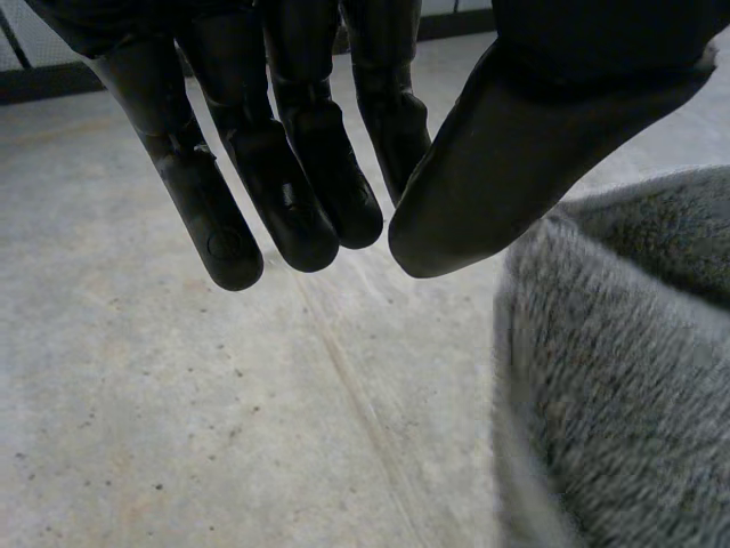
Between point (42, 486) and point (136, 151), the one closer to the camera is point (42, 486).
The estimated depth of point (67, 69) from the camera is 47 inches.
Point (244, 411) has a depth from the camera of 24 inches.
